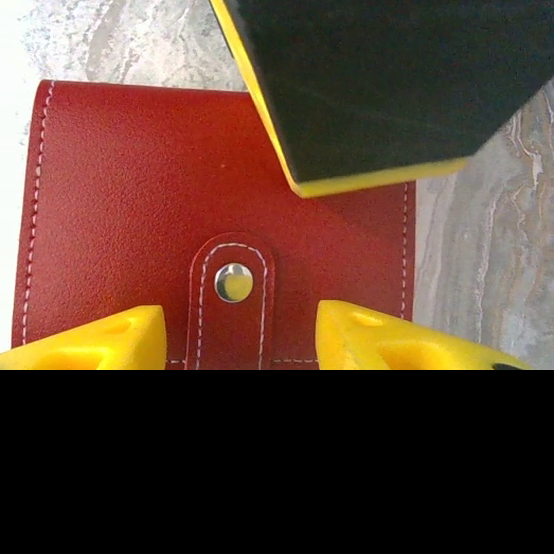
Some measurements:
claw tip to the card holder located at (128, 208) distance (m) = 0.037
